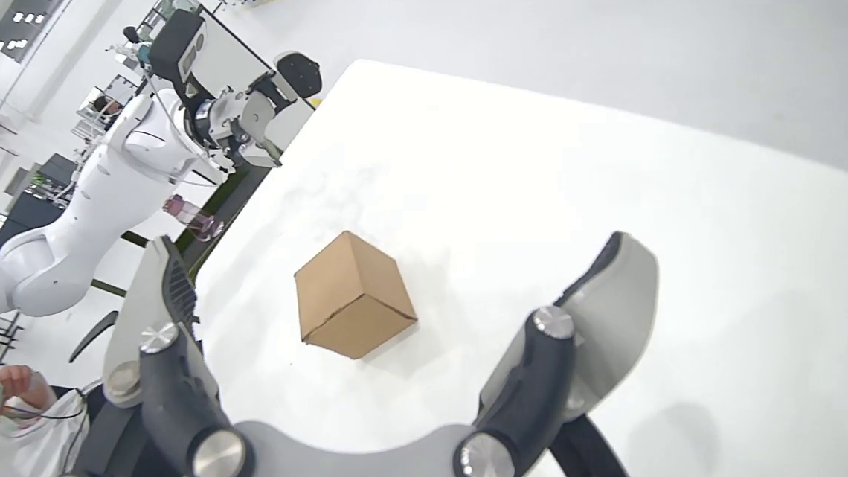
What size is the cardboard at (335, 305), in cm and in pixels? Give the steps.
Physical size ≈ 12.0 cm
Endpoints: (300, 329), (397, 265)
Size in pixels = √((397 − 300)² + (329 − 265)²) = 116 px
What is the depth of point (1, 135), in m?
4.480
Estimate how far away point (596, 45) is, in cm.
109.3
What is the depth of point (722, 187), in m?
0.228
